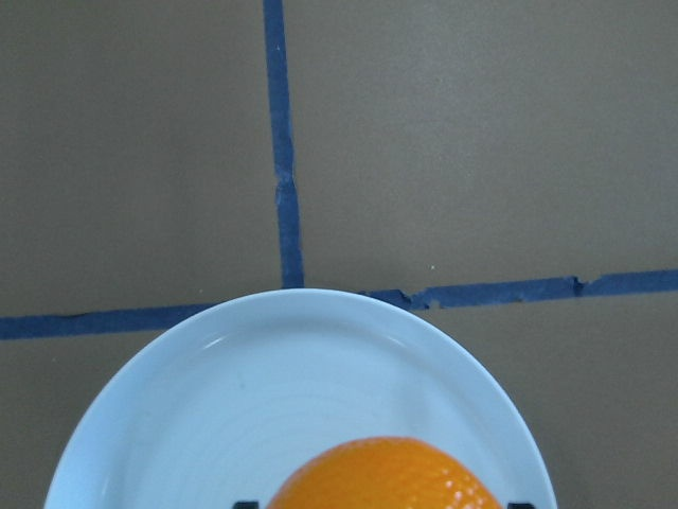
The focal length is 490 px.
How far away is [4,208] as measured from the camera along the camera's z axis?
0.731 feet

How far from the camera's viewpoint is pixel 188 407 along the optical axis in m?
0.199

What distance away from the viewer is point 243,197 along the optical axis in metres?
0.227

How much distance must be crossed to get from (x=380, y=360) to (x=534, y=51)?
17.4cm

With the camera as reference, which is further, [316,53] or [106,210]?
[316,53]

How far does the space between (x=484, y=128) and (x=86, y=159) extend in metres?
0.190

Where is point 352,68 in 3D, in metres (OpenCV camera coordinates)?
(0.006, -0.092, 0.244)

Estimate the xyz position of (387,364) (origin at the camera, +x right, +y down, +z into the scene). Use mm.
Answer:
(20, 46, 204)

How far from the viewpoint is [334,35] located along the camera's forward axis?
248mm

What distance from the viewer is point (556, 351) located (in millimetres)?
213

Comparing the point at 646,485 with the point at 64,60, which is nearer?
the point at 646,485

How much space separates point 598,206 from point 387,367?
0.125m

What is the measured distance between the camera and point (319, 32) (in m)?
0.248

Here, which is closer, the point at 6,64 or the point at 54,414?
the point at 54,414

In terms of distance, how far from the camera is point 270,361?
204 mm

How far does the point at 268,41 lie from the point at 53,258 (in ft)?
0.475

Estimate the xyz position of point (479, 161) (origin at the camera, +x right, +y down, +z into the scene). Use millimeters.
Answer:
(66, -43, 233)

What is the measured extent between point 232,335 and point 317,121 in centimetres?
10.9

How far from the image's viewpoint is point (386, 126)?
23.7 centimetres

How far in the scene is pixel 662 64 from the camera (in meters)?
0.248

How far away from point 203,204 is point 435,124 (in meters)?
0.117
